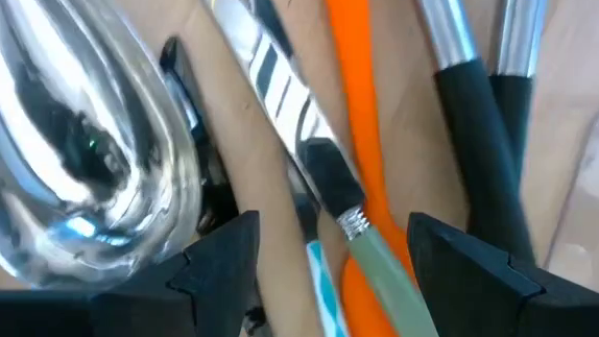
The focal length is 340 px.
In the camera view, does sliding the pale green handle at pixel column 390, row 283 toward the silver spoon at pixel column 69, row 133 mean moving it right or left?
Left.
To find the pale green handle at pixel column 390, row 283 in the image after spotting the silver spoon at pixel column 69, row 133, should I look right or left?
Right.
